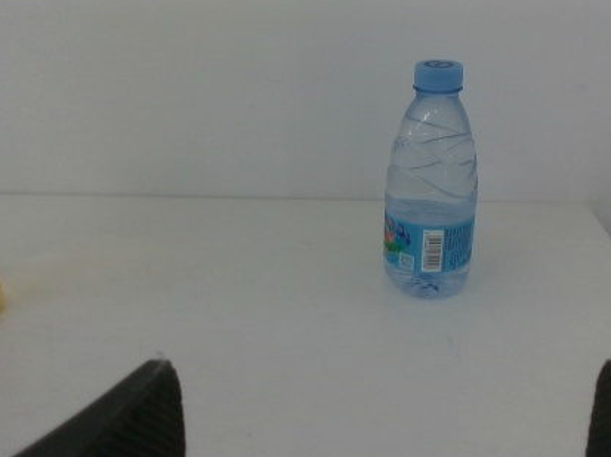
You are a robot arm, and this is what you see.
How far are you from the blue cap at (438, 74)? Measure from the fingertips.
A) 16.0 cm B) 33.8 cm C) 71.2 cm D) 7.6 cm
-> B
